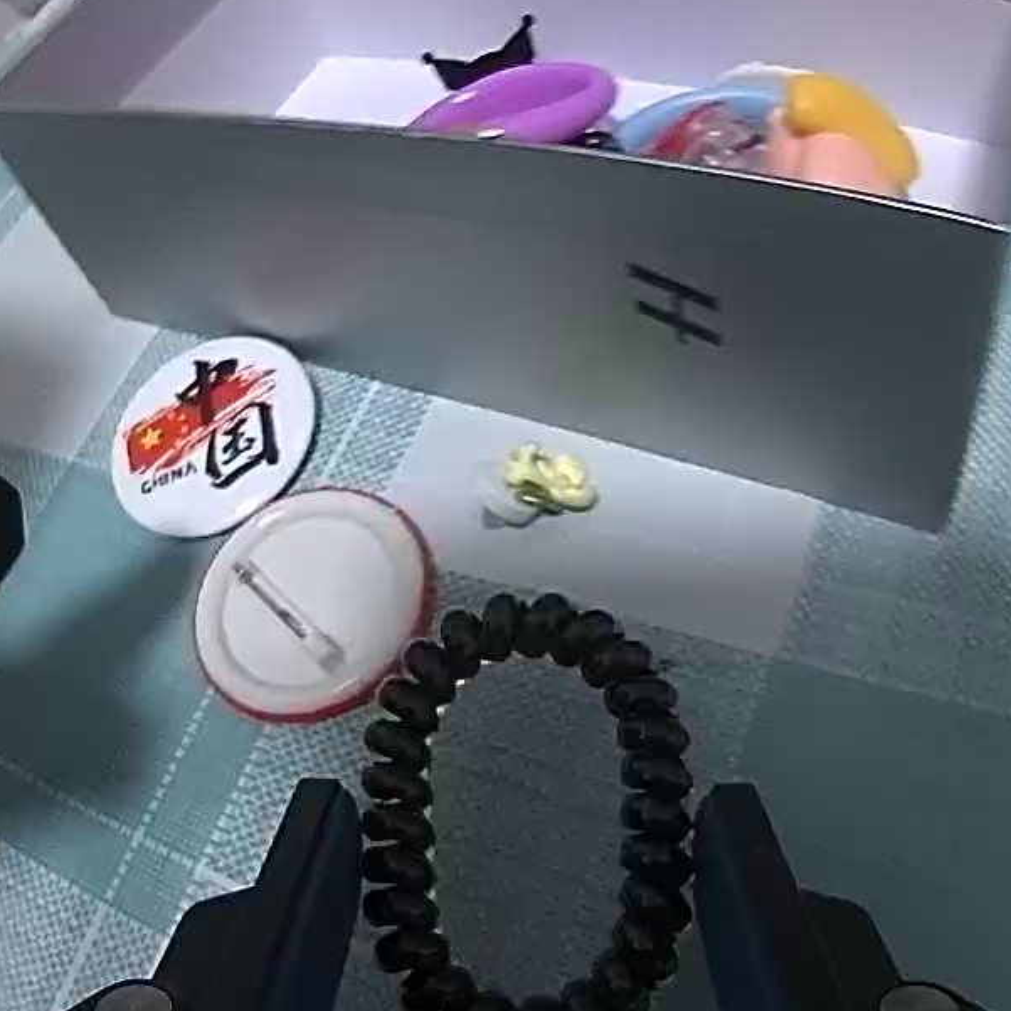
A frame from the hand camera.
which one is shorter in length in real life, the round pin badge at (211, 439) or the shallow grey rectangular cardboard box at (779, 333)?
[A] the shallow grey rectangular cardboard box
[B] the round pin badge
B
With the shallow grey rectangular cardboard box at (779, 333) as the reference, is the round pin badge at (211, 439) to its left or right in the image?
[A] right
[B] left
B
